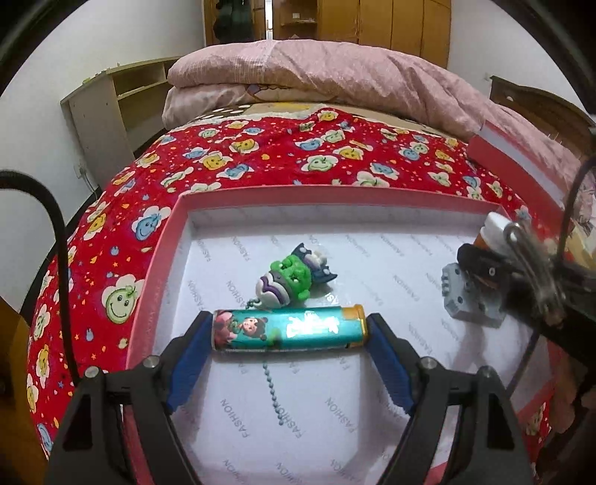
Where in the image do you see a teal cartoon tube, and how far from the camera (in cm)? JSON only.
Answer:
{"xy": [287, 329], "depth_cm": 10.5}

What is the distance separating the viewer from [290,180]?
20.2 cm

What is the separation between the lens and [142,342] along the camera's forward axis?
88 mm

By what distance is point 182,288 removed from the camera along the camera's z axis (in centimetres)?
13.2

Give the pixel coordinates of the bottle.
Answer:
(492,230)

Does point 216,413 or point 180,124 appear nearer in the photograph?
point 216,413

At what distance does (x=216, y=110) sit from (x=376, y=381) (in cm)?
64.6

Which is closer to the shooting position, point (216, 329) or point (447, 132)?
point (216, 329)

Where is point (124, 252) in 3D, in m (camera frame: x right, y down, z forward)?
(-0.131, -0.002, 0.149)

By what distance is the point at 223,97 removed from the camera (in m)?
0.491

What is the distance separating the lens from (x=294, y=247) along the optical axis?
148 millimetres

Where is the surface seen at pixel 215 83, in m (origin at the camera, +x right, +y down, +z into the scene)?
(-0.204, -0.480, 0.483)

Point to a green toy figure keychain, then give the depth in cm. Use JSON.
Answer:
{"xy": [288, 278], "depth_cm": 11.6}

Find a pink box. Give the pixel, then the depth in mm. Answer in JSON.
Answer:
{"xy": [156, 261], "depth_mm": 111}

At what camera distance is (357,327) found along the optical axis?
106 millimetres

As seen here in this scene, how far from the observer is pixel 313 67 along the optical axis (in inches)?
17.73

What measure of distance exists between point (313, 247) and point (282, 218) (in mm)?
29

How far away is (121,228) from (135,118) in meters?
1.429

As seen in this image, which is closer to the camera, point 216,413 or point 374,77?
point 216,413

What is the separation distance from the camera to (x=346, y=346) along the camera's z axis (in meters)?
0.106

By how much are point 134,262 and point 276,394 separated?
0.436 feet
